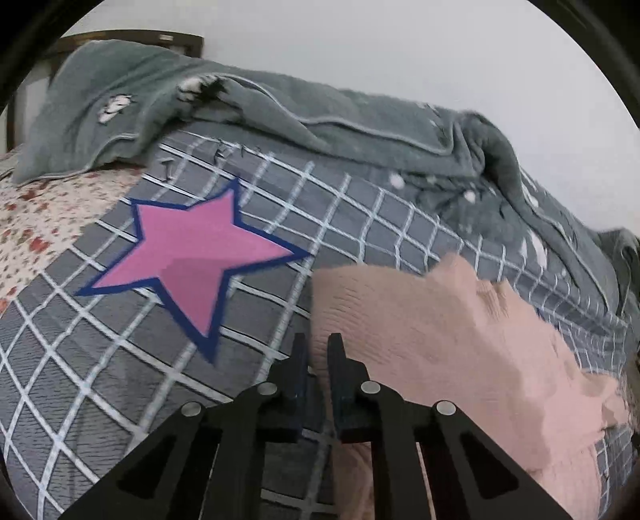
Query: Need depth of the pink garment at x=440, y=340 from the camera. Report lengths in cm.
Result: 15.6 cm
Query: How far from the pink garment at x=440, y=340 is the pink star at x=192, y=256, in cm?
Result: 19.1 cm
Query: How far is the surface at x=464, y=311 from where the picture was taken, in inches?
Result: 7.5 in
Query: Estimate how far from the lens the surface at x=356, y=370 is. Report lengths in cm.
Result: 8.8 cm
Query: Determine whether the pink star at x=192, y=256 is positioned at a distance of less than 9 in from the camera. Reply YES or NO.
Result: YES
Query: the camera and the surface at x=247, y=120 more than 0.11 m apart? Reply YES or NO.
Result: YES
